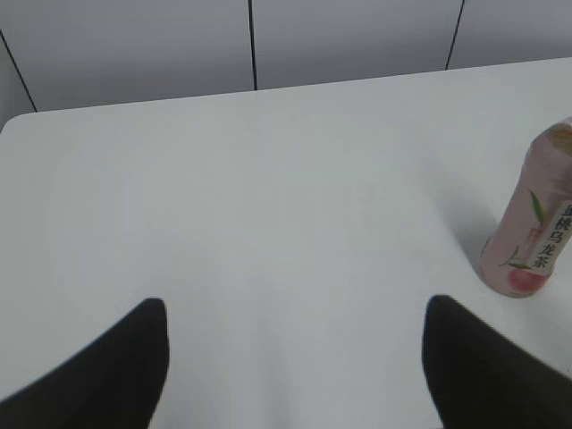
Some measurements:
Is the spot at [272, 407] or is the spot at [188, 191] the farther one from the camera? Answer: The spot at [188, 191].
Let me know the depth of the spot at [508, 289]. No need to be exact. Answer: Approximately 44 cm.
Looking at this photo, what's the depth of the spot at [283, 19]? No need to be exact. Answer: Approximately 77 cm.
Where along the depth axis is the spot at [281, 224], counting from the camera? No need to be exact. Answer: Approximately 52 cm.
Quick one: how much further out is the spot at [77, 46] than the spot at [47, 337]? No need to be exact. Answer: Approximately 34 cm.
